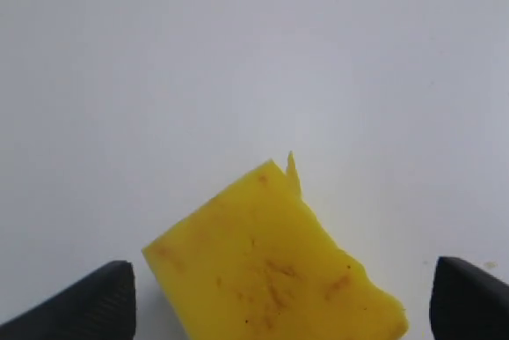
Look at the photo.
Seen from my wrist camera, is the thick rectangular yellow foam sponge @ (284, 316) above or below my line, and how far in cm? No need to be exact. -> 7 centimetres down.
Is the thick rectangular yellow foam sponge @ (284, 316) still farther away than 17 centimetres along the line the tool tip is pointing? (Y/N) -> N.
